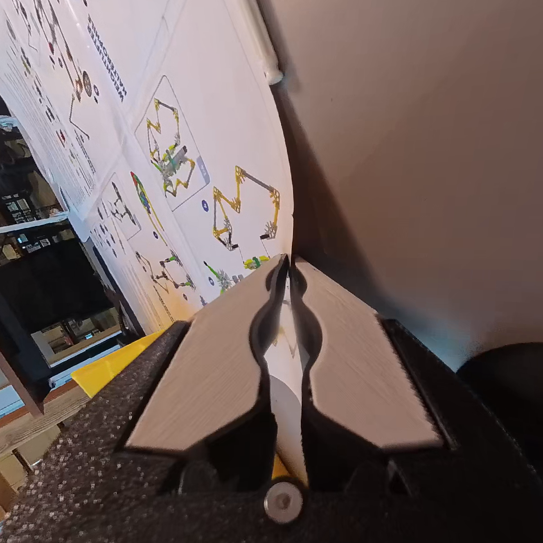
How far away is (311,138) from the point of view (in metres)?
0.121

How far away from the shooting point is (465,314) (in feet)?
0.325

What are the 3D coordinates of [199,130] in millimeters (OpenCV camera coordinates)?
(-34, -68, 172)

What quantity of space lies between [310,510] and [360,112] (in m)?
0.103

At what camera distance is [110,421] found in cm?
6.9

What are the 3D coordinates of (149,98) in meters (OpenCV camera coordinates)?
(-0.066, -0.094, 0.197)

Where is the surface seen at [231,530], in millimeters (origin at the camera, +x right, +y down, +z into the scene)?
(-6, 39, 47)

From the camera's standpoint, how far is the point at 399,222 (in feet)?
0.347

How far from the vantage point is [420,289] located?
10.9 centimetres

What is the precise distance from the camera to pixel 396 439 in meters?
0.062

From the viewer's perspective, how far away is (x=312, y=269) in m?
0.122

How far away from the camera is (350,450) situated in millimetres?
64

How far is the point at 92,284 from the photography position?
222.1cm
